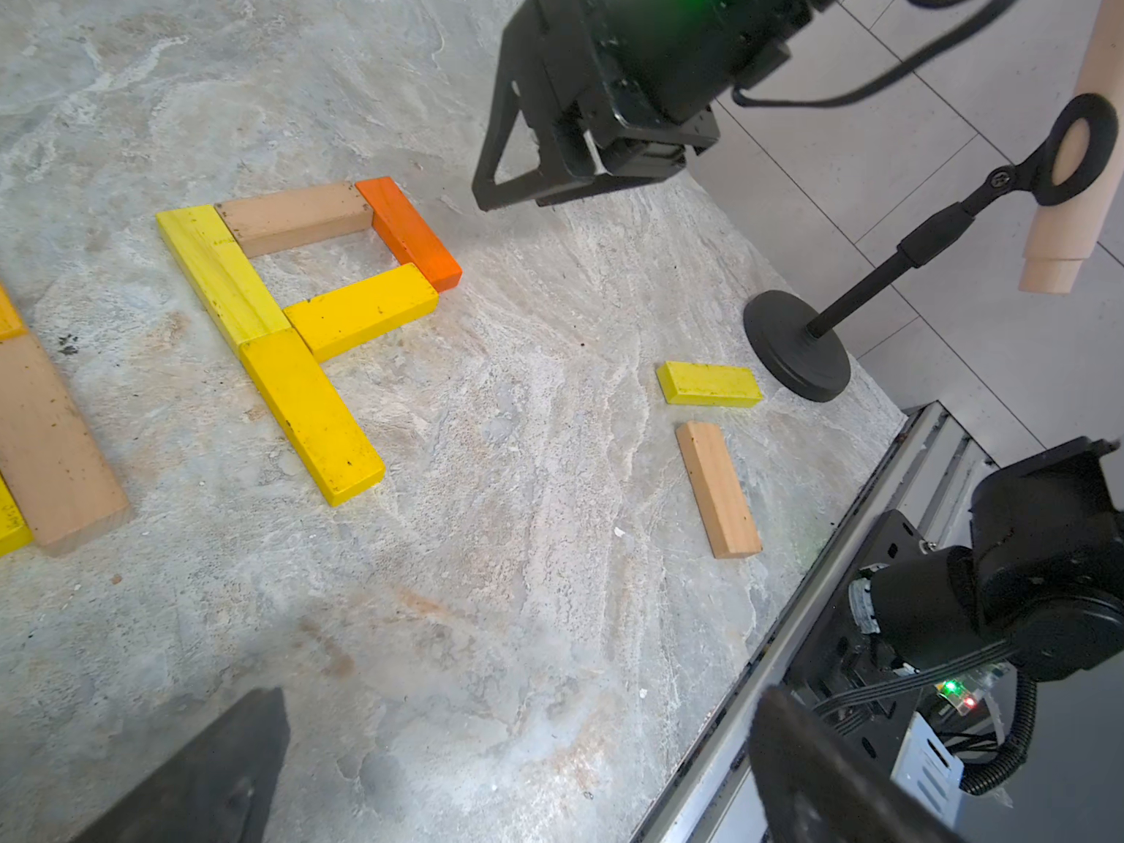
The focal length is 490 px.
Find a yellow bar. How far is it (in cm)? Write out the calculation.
Pixel: (354, 314)
Opposite edges: (302, 336), (426, 279)
Size in the image = sqrt((426 - 302)^2 + (336 - 279)^2) = 136 px
True size ≈ 8.4 cm
Depth = focal length * true size / size in the image = 490 * 8.4 / 136 = 30.3 cm
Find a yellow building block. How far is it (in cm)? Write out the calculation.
Pixel: (227, 283)
Opposite edges: (195, 290), (246, 257)
Size in the image = sqrt((246 - 195)^2 + (290 - 257)^2) = 61 px
True size ≈ 3.1 cm
Depth = focal length * true size / size in the image = 490 * 3.1 / 61 = 24.9 cm
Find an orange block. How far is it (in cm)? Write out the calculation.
Pixel: (398, 222)
Opposite edges: (365, 181), (448, 288)
Size in the image = sqrt((448 - 365)^2 + (288 - 181)^2) = 135 px
True size ≈ 9.2 cm
Depth = focal length * true size / size in the image = 490 * 9.2 / 135 = 33.4 cm
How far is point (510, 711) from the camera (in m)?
0.23
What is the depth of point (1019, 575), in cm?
24.1
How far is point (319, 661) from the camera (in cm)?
20.8
